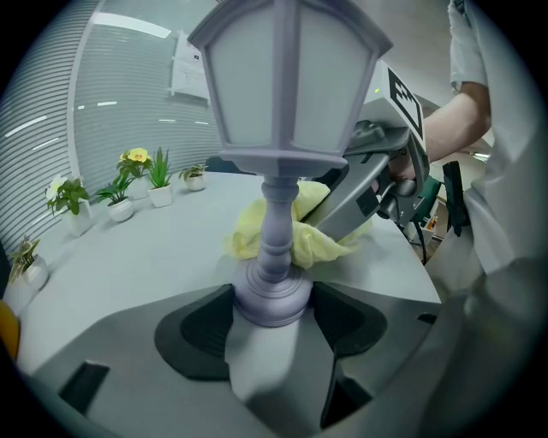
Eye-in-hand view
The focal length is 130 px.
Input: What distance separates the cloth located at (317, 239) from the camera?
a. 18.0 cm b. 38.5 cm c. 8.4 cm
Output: c
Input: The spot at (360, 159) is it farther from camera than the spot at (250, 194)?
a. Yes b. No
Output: b
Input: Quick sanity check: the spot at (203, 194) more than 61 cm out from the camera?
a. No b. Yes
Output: a
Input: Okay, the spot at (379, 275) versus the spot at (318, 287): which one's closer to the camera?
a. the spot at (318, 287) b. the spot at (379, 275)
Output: a
